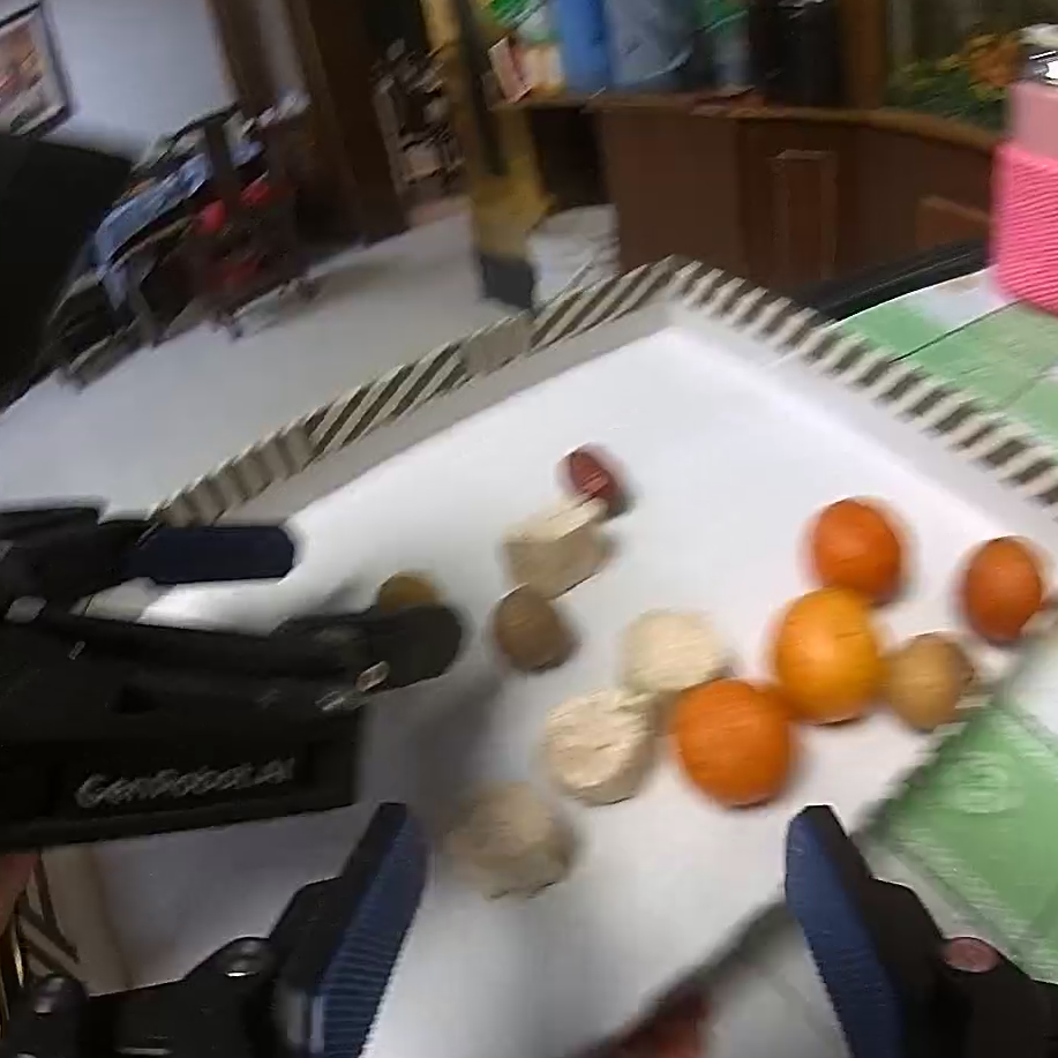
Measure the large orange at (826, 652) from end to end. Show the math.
Real size ~ 3.4 cm
Edges: (826, 588), (826, 722)
Size in the image = 722 - 588 = 134 px
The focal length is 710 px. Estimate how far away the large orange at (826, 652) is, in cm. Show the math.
Distance from the camera = focal length * real size / size in the image = 710 * 3.4 / 134 = 18.0 cm
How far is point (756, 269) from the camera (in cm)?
133.7
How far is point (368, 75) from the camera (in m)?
2.63
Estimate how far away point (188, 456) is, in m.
1.94
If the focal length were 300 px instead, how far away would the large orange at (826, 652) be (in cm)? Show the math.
Distance from the camera = focal length * real size / size in the image = 300 * 3.4 / 134 = 7.6 cm
